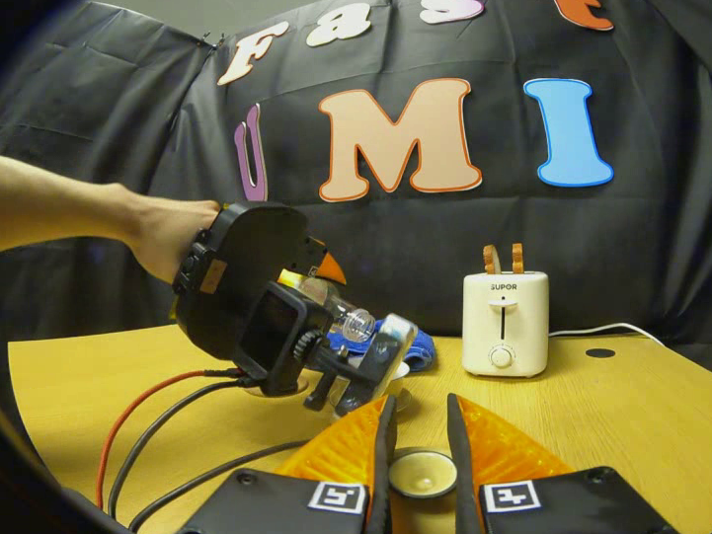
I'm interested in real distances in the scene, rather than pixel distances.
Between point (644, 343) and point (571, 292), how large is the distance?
207 mm

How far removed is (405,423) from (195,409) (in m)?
0.263

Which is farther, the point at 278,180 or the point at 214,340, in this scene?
the point at 278,180

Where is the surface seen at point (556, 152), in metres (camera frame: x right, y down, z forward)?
(0.398, -0.273, 0.505)

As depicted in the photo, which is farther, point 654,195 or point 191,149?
point 191,149

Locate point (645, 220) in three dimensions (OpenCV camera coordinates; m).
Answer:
(0.568, -0.108, 0.420)

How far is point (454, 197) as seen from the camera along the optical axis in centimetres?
62.2

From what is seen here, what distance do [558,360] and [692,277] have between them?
39.6 centimetres

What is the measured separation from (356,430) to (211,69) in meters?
1.583

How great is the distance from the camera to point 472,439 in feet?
0.302

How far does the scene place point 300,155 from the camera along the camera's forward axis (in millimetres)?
788

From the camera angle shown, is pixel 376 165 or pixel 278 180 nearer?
pixel 376 165

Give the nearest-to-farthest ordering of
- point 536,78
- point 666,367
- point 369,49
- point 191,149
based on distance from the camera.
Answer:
point 666,367 < point 536,78 < point 369,49 < point 191,149

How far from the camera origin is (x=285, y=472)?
0.256 feet

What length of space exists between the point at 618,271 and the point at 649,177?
24.7 cm

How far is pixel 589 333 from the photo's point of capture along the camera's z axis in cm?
51.8

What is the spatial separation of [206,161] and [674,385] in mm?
1368

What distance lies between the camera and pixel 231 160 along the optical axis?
94.1cm

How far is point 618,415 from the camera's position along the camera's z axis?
0.686ft

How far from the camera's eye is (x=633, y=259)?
44.4 cm

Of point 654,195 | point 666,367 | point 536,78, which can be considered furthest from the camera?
point 536,78

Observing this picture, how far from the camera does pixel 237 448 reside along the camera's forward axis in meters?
0.245

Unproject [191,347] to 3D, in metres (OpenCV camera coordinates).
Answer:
(-0.368, 0.193, 0.594)
